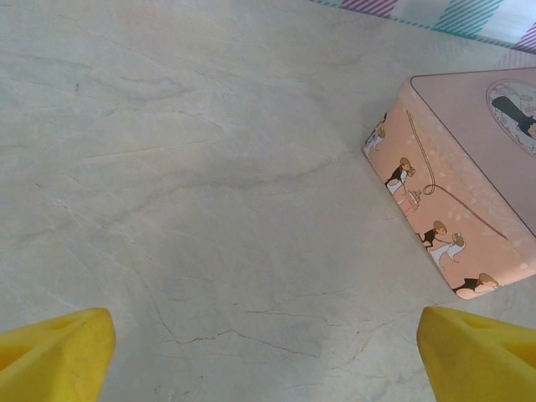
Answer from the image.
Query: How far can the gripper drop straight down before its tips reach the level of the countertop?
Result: The tips are 5.2 inches up.
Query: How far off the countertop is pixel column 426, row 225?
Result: It's 0.7 inches up.
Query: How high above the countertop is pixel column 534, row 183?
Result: Its height is 3.4 inches.
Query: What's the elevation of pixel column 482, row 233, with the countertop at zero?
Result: It's 2.3 inches up.
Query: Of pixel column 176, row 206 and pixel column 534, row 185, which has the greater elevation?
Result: It's pixel column 534, row 185.
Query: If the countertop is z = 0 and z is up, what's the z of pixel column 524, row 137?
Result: It's 3.4 inches up.
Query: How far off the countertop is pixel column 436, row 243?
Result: It's 0.6 inches up.
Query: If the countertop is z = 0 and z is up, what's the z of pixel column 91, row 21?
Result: Its height is 0.0 inches.
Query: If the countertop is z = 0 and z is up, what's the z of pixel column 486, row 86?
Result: It's 3.4 inches up.
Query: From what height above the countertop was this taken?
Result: It's 9.0 inches up.
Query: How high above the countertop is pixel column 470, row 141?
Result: Its height is 3.4 inches.
